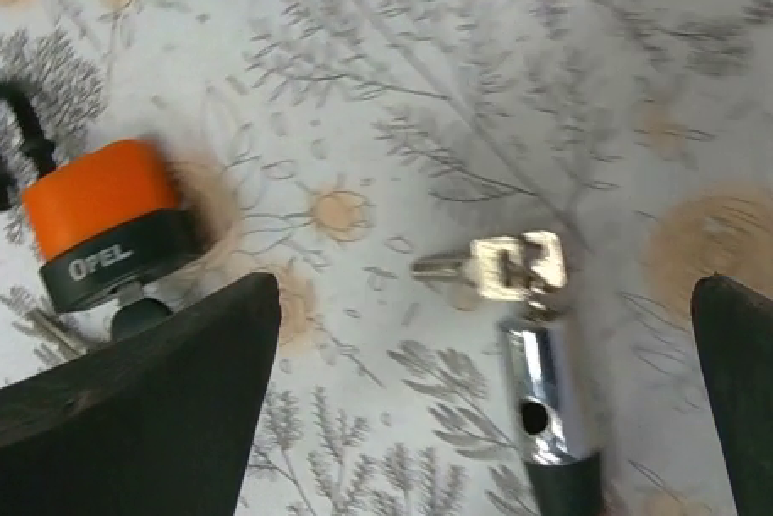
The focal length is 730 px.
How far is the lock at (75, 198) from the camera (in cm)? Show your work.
Physical span ≈ 4.4 cm
Edge pixels: (31, 228), (153, 149)
Span in the image = √((153 - 31)² + (228 - 149)²) = 145 px
Depth = focal length × physical span / span in the image = 730 × 4.4 / 145 = 22.2 cm
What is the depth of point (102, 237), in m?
0.219
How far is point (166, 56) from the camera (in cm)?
23.7
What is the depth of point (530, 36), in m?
0.217
